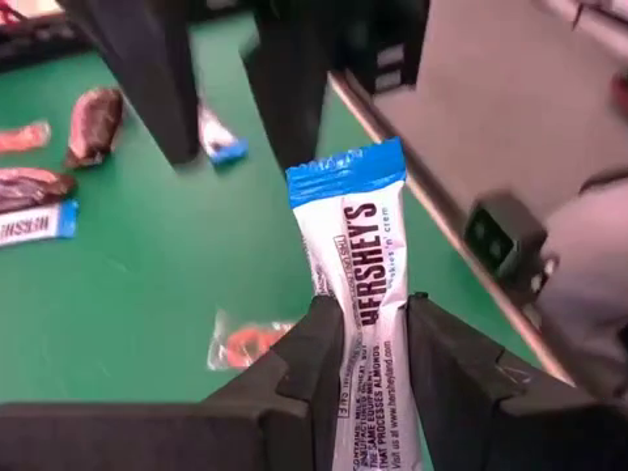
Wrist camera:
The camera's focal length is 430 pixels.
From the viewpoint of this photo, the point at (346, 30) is 164 mm away.
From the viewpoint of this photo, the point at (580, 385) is 256 mm away.
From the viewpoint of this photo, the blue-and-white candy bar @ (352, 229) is 108 mm away.
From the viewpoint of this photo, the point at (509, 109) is 1622 mm away.
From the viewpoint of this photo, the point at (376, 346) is 100 mm away.
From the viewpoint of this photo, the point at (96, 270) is 317 mm away.
